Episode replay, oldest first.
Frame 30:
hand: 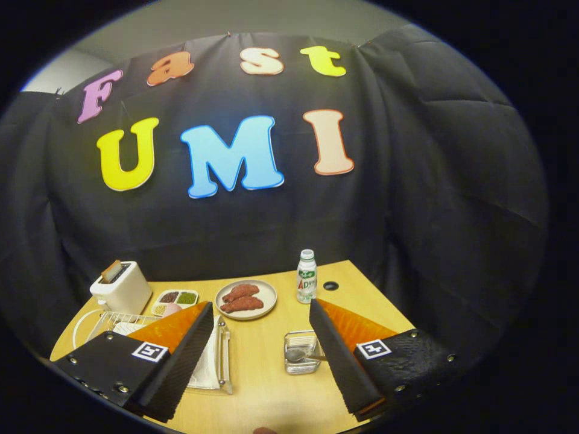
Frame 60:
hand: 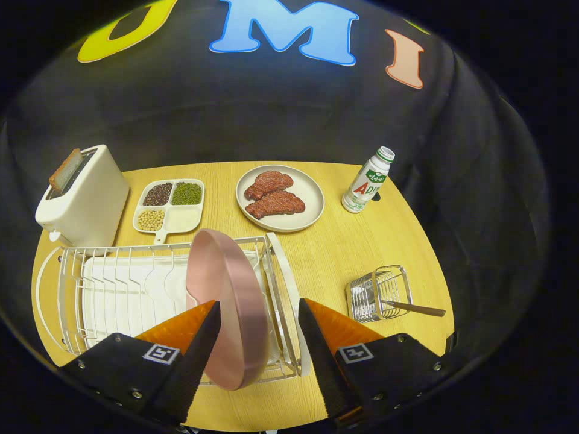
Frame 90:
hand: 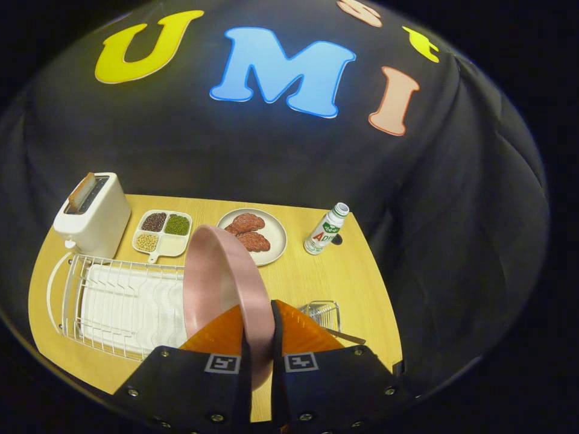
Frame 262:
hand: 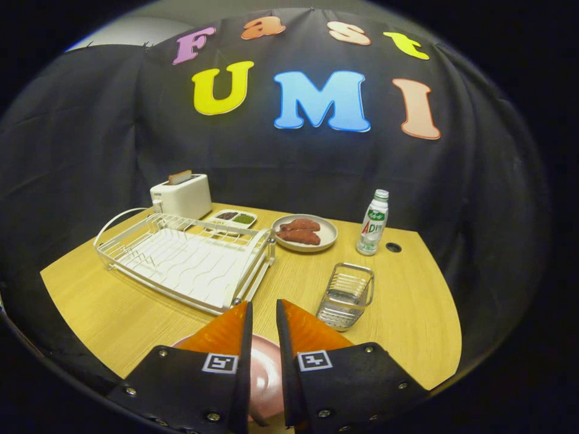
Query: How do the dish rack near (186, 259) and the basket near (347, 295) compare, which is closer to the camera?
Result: The nearer one is the basket.
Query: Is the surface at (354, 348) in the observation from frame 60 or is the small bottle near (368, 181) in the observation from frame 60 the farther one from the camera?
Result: The small bottle near (368, 181) in the observation from frame 60 is farther.
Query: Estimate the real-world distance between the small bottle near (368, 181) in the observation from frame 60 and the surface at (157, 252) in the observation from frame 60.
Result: I get 46.2cm.
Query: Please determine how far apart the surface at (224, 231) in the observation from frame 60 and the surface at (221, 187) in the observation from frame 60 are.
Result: 14.8cm
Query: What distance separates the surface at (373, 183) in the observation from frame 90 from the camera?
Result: It's roughly 75.4cm from the lens.
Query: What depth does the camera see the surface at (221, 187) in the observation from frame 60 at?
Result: Approximately 46.2cm.
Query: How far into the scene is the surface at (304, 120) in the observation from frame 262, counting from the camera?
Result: Close to 64.8cm.
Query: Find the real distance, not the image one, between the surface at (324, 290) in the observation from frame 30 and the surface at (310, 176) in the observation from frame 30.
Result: 46.8cm or so.
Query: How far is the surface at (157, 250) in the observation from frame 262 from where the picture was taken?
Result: Maybe 45.1cm.
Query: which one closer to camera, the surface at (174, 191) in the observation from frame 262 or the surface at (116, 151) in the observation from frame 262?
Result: Looks like the surface at (174, 191) in the observation from frame 262.
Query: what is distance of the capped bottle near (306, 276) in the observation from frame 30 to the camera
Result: Approximately 51.9cm.
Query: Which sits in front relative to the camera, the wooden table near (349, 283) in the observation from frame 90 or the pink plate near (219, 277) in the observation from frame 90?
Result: The pink plate sits closer.
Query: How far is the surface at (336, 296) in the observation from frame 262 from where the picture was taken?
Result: Maybe 35.1cm.
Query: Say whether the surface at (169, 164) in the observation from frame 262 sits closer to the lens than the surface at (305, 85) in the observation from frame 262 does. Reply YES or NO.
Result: NO
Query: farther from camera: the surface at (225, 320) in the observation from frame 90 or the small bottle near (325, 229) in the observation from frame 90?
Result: The small bottle near (325, 229) in the observation from frame 90 is further away.
